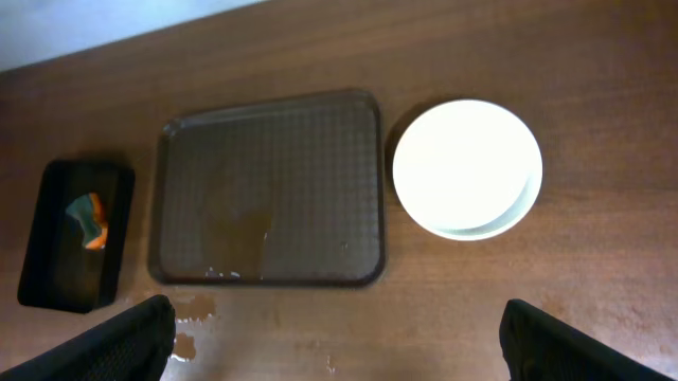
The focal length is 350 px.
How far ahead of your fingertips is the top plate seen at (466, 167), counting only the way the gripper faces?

Roughly 373 mm ahead of the tips.

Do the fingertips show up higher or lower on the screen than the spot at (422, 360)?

The fingertips are higher in the image.

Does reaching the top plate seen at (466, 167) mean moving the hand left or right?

Right, that's it.

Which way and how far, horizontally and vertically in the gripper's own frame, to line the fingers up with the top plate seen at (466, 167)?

It's 178 mm to the right and 99 mm down.

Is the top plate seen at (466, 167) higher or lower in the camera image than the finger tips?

In the camera image, the top plate seen at (466, 167) appears higher than the finger tips.

